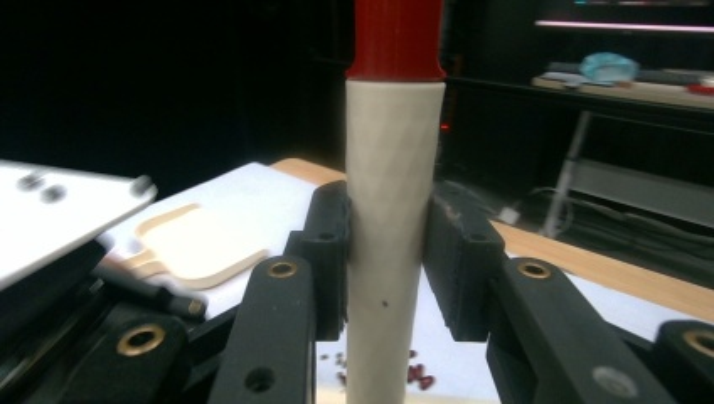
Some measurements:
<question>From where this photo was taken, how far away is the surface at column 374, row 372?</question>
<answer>around 12.2 centimetres</answer>
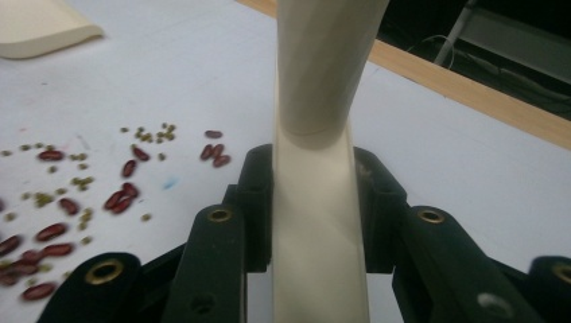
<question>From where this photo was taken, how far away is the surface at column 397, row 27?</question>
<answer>around 163.6 centimetres</answer>
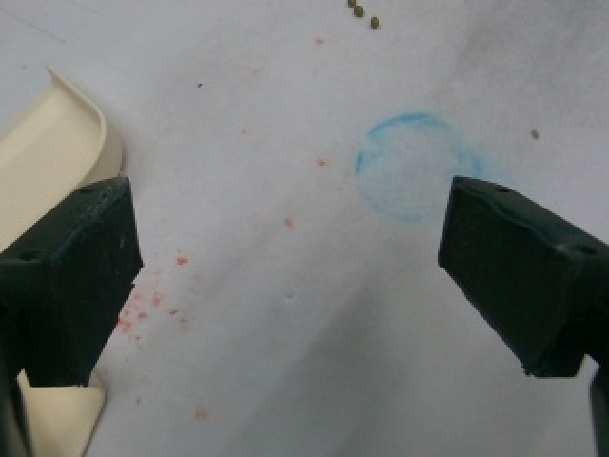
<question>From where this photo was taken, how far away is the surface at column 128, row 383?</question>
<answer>around 14.2 centimetres</answer>
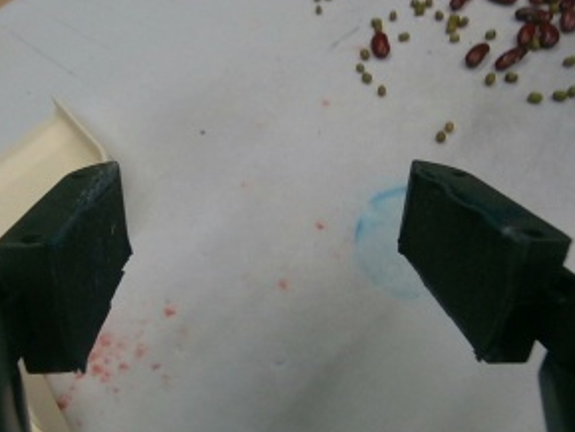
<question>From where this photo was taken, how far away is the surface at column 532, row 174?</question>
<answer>around 17.8 centimetres</answer>
